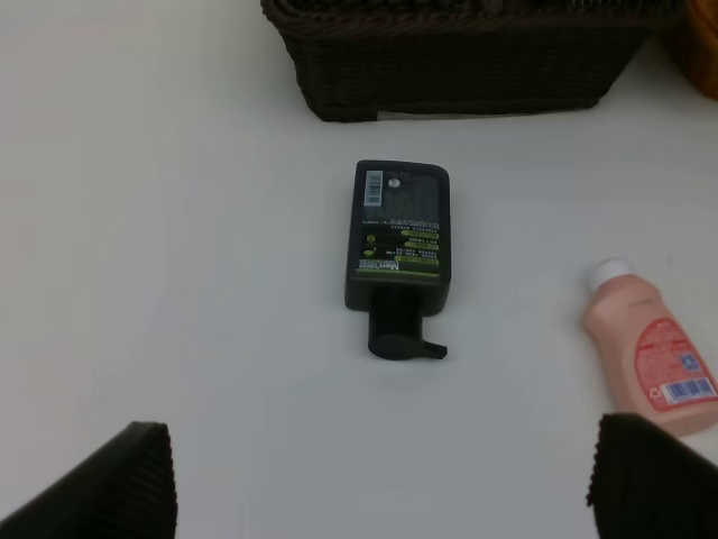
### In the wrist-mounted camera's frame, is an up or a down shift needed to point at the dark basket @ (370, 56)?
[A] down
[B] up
[B] up

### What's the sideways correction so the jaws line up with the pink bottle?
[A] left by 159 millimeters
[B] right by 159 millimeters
[B] right by 159 millimeters

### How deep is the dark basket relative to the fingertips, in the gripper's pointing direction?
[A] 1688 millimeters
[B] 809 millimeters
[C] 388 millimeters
[C] 388 millimeters

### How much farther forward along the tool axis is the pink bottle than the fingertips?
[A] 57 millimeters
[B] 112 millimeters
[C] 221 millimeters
[C] 221 millimeters

